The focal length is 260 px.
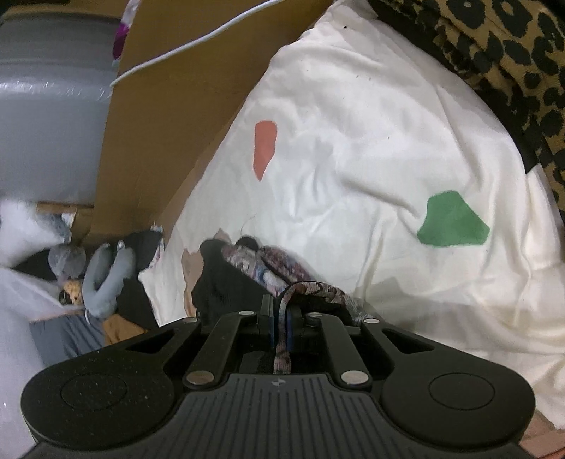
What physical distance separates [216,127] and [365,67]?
0.336m

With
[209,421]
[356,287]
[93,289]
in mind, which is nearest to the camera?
[209,421]

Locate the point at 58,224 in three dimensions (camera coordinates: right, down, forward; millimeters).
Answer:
(-711, -50, 618)

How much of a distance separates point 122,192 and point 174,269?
0.271m

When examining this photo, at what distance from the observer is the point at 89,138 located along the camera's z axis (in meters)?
0.422

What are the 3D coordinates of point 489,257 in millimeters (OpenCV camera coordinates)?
(133, 11, 128)

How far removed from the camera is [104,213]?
682 millimetres

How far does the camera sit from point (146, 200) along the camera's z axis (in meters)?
0.676

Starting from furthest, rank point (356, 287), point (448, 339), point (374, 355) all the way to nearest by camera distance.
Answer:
1. point (356, 287)
2. point (448, 339)
3. point (374, 355)

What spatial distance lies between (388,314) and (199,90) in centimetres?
40.8

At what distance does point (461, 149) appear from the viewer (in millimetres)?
140

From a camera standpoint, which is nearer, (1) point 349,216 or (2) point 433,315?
(2) point 433,315

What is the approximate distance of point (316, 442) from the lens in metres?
0.038

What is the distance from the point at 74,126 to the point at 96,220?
0.403m

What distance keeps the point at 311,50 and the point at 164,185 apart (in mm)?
518

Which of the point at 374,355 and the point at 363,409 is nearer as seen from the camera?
the point at 363,409

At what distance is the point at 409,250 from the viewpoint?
178 millimetres

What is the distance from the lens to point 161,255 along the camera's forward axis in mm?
701

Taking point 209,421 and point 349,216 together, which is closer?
point 209,421

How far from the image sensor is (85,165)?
0.483 metres

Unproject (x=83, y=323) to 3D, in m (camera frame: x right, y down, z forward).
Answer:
(-0.719, 0.306, 0.725)

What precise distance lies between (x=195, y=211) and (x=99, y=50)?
0.466 m

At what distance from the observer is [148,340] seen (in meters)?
0.071
